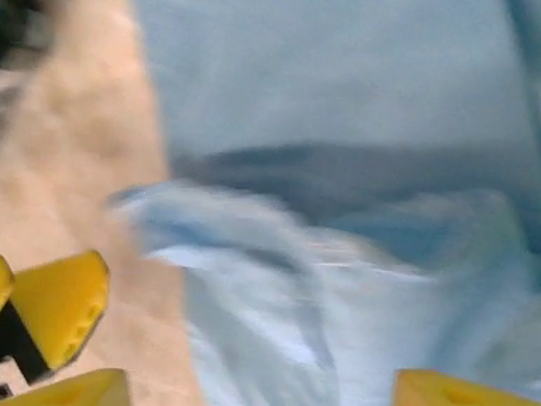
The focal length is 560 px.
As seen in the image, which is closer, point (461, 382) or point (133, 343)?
point (461, 382)

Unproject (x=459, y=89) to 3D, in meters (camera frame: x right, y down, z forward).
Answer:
(0.065, -0.039, 0.191)

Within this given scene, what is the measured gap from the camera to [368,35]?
0.702 feet

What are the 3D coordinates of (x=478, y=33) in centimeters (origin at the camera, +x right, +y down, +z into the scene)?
(6.9, -5.6, 18.3)

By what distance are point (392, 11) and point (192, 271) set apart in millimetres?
161

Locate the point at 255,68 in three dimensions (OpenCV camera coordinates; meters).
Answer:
(-0.007, -0.062, 0.256)

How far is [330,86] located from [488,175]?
73mm

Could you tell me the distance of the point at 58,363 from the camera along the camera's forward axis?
0.938 ft

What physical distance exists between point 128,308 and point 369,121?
272 mm

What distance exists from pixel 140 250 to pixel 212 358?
4.98 inches

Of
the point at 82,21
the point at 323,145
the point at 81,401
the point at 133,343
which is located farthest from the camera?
the point at 133,343

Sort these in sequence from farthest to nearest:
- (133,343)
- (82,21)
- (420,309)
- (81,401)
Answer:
(133,343) → (82,21) → (420,309) → (81,401)

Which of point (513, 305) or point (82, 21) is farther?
point (82, 21)

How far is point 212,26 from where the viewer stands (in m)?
0.278

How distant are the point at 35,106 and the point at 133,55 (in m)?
0.145

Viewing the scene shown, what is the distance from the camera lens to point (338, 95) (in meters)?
0.226

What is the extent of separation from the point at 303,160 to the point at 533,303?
11.0 cm

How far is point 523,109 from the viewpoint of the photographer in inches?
6.98

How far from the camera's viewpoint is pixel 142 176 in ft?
1.182

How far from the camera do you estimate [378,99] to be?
215mm

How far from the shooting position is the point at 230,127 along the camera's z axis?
0.896ft

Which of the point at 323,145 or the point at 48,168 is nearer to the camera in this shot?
the point at 323,145

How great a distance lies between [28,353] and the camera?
0.945 feet
